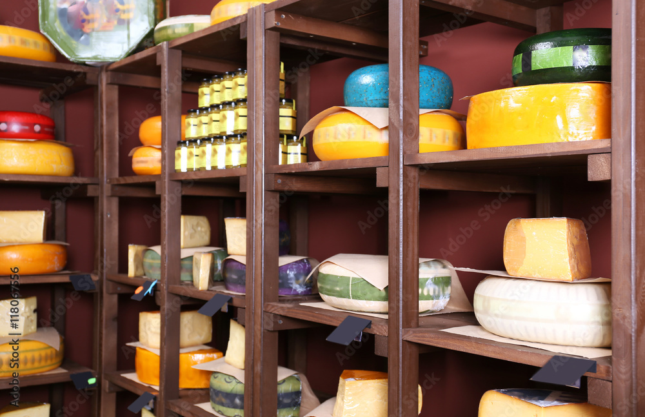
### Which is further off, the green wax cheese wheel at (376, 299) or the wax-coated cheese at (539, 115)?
That would be the green wax cheese wheel.

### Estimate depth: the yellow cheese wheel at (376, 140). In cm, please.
Approximately 225.2 cm.

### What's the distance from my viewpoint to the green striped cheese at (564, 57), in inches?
The depth is 76.8 in.

